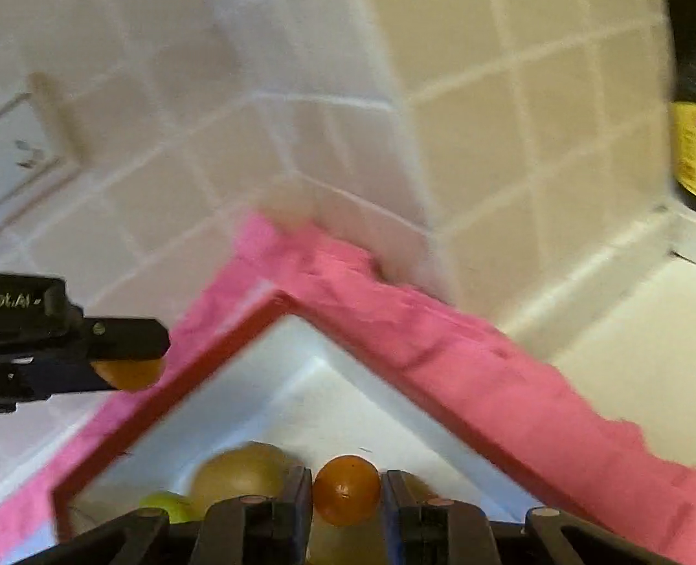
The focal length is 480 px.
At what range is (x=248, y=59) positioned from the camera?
0.323 m

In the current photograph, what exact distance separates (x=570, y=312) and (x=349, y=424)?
6.83 inches

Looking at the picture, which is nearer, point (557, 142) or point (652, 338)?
point (557, 142)

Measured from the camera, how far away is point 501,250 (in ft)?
0.909

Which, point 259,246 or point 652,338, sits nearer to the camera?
point 652,338

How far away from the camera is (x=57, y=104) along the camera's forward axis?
0.286 metres

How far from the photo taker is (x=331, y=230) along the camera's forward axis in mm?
401

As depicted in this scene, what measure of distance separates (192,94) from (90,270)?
158 mm

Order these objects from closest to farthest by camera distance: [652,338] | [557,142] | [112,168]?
[557,142], [652,338], [112,168]

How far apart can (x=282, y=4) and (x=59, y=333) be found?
0.650 feet

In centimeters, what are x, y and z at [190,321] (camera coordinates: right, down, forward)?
(-13.4, 3.1, 39.7)

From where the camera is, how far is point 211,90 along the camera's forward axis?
345mm

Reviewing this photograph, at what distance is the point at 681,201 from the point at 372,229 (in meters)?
0.276

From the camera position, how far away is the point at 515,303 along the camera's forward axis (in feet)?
0.988

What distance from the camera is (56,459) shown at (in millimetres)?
355

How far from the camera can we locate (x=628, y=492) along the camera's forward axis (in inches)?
7.33

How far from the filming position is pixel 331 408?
309 mm

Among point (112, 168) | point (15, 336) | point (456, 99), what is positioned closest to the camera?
point (15, 336)

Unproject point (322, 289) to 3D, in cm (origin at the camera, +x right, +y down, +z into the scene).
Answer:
(-1.8, 0.5, 32.7)

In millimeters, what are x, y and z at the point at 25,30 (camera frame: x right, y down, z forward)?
(-225, -192, 252)

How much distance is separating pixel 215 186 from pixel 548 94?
257 millimetres

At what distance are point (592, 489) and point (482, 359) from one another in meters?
0.095

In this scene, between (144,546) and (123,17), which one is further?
(123,17)
